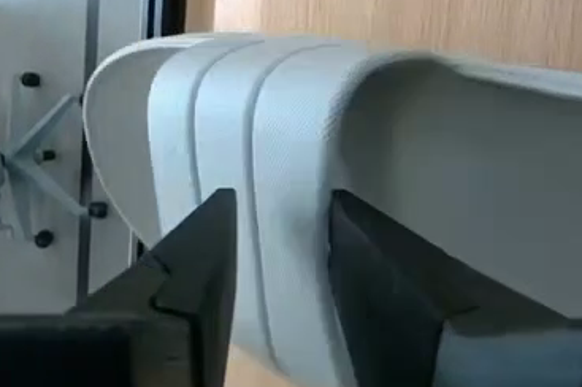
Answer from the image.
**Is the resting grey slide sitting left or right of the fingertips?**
right

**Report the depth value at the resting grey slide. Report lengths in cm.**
15.0cm

